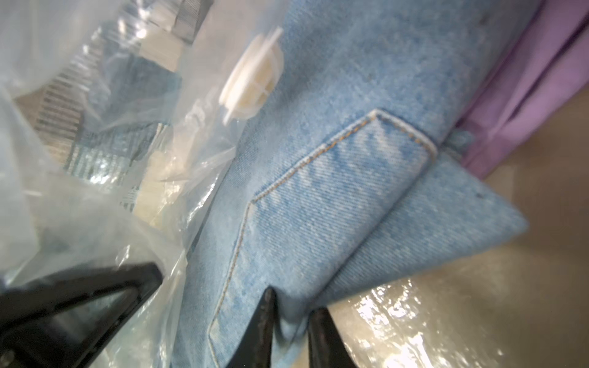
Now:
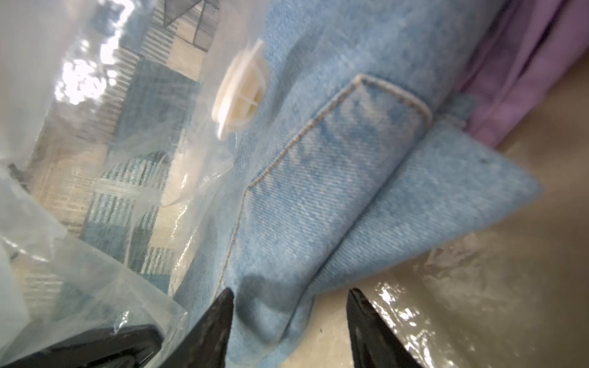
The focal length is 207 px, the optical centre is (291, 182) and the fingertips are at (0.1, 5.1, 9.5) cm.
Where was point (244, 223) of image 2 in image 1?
[248, 236]
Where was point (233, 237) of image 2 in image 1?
[237, 249]
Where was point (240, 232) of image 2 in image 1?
[245, 245]
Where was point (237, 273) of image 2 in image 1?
[245, 284]
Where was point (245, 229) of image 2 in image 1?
[250, 242]
